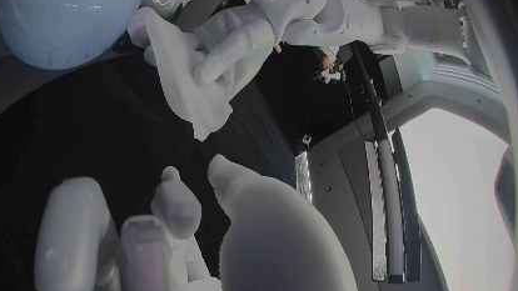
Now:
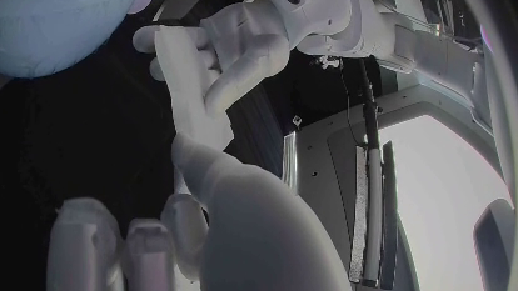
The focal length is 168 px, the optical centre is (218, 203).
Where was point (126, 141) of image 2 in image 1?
[139, 166]
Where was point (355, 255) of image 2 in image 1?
[377, 254]
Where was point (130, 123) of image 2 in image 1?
[142, 149]
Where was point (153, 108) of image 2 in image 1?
[163, 134]
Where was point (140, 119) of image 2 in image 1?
[152, 145]
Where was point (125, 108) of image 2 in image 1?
[137, 135]
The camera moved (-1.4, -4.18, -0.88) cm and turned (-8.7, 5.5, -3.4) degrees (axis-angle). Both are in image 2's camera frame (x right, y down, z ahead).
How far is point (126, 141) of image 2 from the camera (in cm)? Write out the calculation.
Same point in image 1: (139, 166)
Lens distortion: too large to triangulate
Depth ≈ 62.1 cm
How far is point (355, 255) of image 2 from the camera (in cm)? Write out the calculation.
Same point in image 1: (377, 254)
Lens distortion: too large to triangulate
Depth ≈ 37.2 cm
